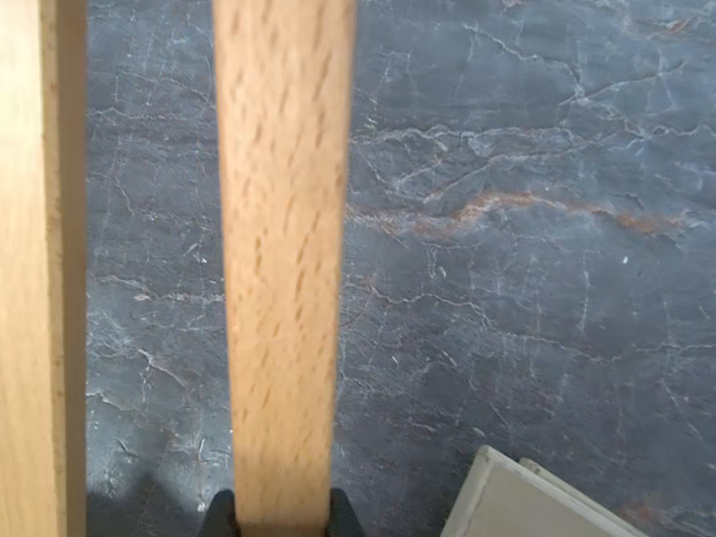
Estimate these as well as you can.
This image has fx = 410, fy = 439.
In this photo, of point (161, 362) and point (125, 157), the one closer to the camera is point (161, 362).
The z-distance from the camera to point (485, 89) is 219 mm.
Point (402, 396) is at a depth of 170 mm.
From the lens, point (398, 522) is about 156 mm away.
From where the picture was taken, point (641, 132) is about 216 mm away.
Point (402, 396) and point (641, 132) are 158 mm apart.
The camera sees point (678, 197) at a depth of 207 mm.
